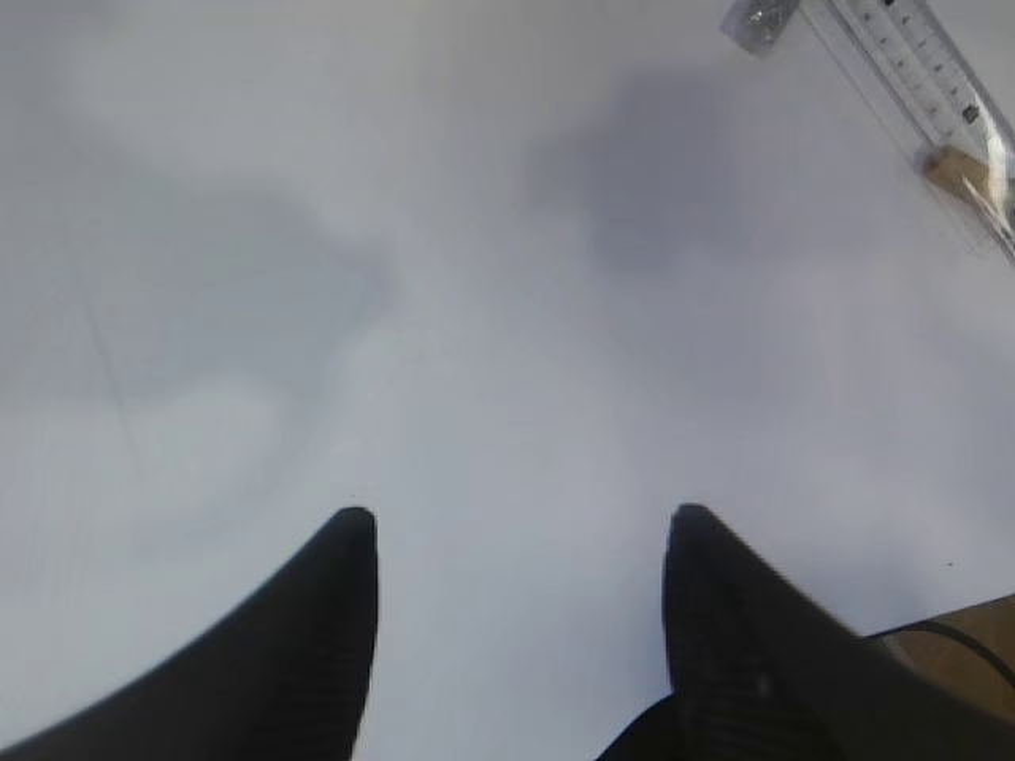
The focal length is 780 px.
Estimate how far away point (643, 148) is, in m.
0.273
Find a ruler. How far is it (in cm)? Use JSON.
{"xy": [893, 48], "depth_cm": 28.4}
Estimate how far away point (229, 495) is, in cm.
25.6
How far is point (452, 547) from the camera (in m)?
0.272
